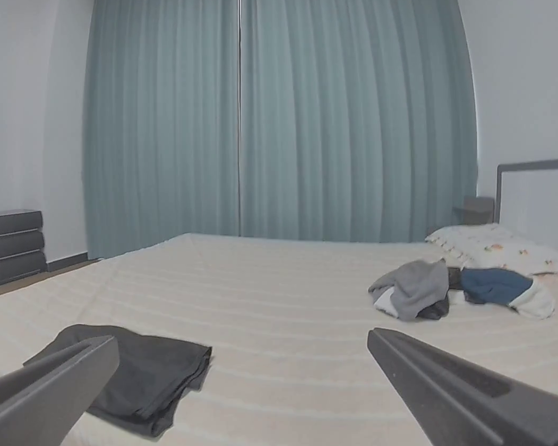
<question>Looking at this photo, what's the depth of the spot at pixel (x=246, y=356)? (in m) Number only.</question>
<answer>0.525</answer>
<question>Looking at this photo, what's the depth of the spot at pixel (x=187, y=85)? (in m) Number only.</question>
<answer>1.909</answer>
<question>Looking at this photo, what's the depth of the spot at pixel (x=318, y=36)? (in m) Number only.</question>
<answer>1.708</answer>
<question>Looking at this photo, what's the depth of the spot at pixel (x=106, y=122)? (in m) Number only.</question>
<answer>2.088</answer>
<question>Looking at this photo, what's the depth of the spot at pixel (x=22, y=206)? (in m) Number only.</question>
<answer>1.828</answer>
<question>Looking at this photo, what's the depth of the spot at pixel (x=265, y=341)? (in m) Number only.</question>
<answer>0.586</answer>
